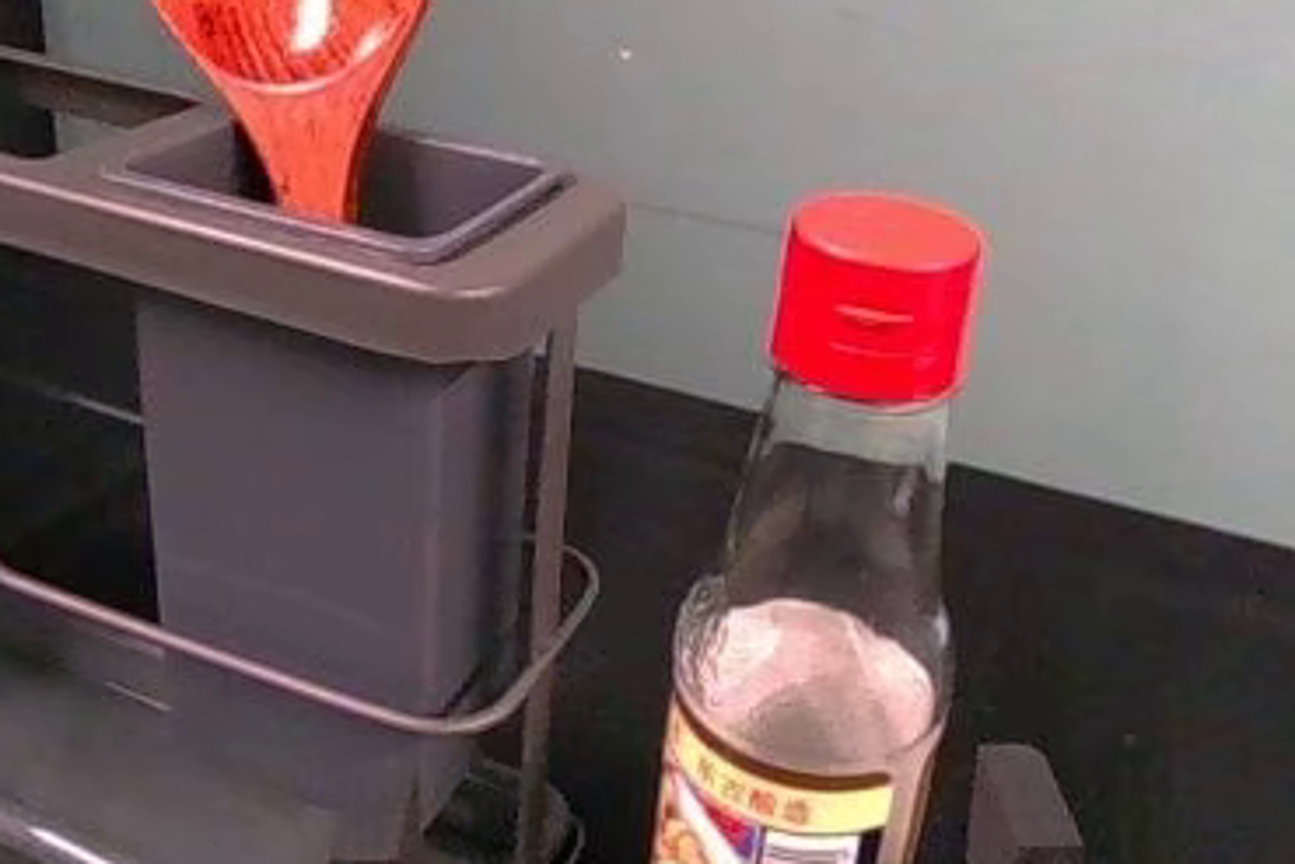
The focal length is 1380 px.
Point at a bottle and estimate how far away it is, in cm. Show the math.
Position in the image: (810, 645)
Edges: (681, 618), (949, 649)
Span in pixels = √((949 − 681)² + (649 − 618)²) = 270 px
Actual span ≈ 4.5 cm
Depth = focal length × actual span ÷ span in pixels = 1380 × 4.5 ÷ 270 = 23.0 cm
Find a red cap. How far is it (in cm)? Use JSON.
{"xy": [880, 267], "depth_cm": 19.4}
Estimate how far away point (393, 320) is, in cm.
20.0
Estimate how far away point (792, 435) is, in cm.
21.5
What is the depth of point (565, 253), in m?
0.21
